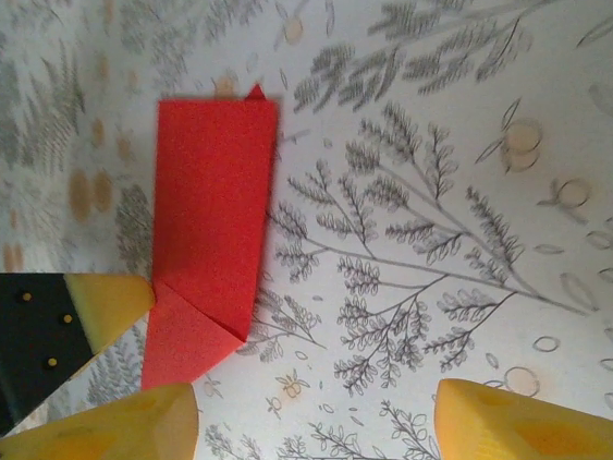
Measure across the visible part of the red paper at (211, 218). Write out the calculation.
Actual size ≈ 14.0 cm
Edges: (202, 374), (219, 100)
Apparent size = √((219 - 202)² + (374 - 100)²) = 275 px
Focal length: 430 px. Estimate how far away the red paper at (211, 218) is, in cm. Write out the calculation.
Depth = focal length × actual size / apparent size = 430 × 14.0 / 275 = 21.9 cm
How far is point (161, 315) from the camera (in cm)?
24.8
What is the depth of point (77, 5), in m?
0.296
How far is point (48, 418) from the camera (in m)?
0.412
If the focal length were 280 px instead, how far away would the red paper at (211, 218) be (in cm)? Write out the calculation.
Depth = focal length × actual size / apparent size = 280 × 14.0 / 275 = 14.3 cm
